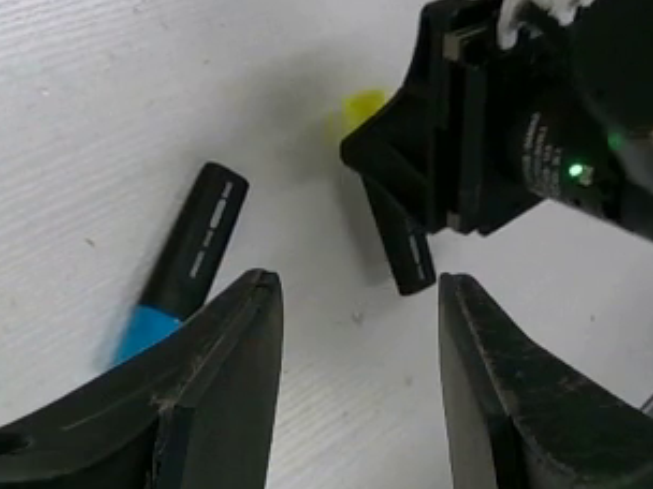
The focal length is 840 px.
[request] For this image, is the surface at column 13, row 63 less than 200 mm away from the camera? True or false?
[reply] False.
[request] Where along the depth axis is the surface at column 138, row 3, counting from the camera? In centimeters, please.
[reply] I'd say 38.1 cm.
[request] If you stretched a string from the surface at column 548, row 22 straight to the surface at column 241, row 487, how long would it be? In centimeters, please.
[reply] I'd say 21.7 cm.
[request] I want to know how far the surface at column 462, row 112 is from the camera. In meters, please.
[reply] I'd estimate 0.320 m.
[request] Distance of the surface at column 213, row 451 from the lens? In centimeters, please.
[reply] Close to 9.7 cm.
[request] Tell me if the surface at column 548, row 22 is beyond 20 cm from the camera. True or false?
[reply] True.
